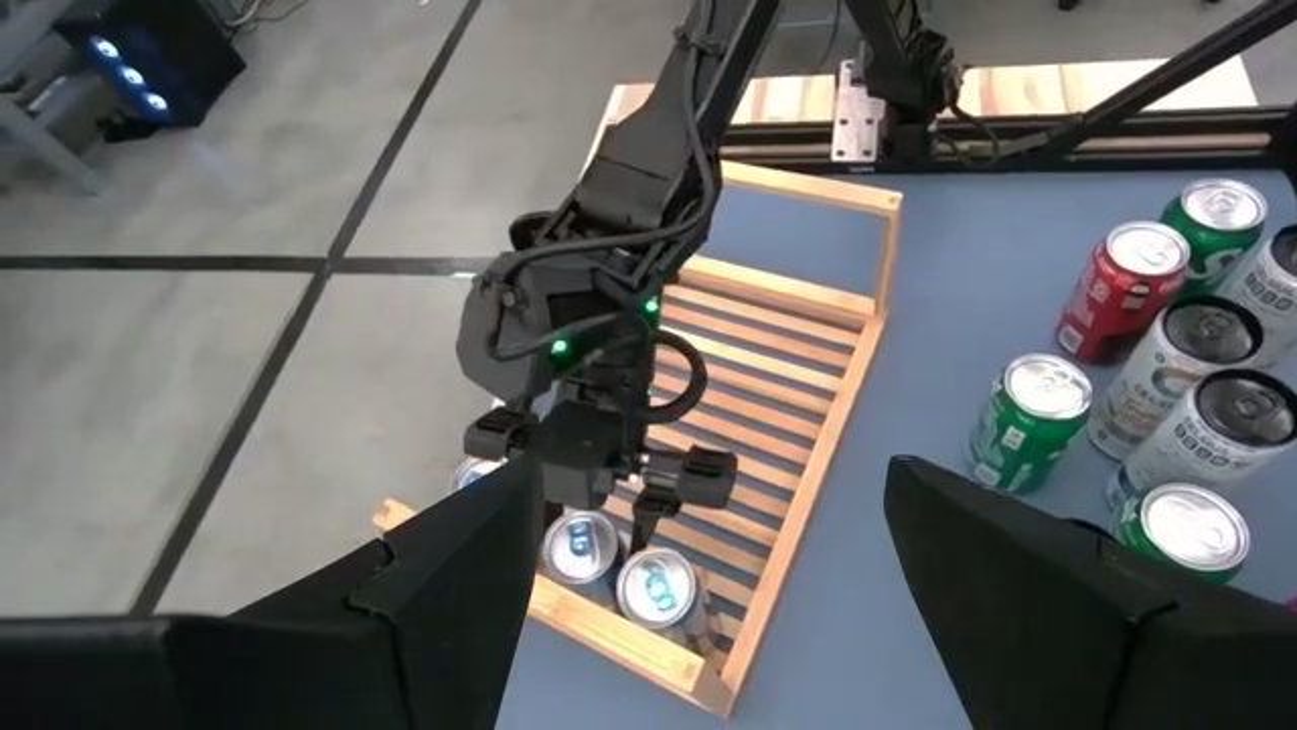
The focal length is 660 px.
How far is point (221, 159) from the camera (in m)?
2.654
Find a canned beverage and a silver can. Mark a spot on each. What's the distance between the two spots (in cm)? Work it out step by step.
Canned beverage: pixel (1200, 341), depth ≈ 42.3 cm
Silver can: pixel (1227, 428), depth ≈ 38.9 cm
Offset in the image plane ≈ 5.5 cm
Depth offset = 42.3 − 38.9 = 3.4 cm
Straight-line distance = √(offset in the image plane² + depth offset²) = √(5.5² + 3.4²) = 6.5 cm
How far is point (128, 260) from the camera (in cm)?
237.8
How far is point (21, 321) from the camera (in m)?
2.293
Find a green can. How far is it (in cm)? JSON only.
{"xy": [1028, 426], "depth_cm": 46.0}
